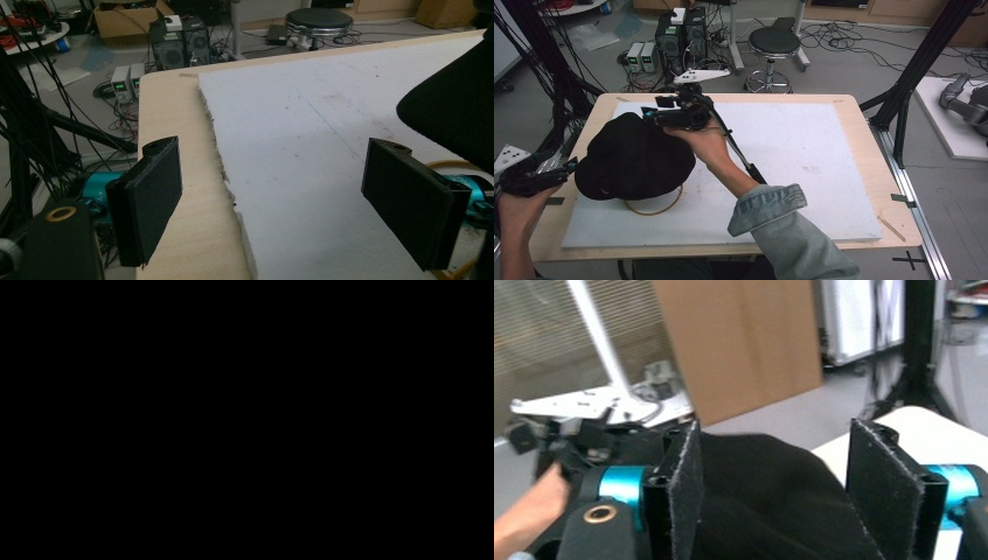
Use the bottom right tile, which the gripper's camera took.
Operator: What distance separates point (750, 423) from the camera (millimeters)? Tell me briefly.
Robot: Looking through the camera, point (750, 423) is about 1806 mm away.
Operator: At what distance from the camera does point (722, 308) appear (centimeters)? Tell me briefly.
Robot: From the viewpoint of this photo, point (722, 308) is 162.4 cm away.
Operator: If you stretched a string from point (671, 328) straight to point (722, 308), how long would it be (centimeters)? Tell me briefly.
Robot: distance from point (671, 328) to point (722, 308) is roughly 24.6 cm
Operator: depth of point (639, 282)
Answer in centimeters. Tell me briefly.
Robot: Along the camera's viewing axis, point (639, 282) is 197.6 cm out.
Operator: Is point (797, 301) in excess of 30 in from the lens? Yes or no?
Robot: yes
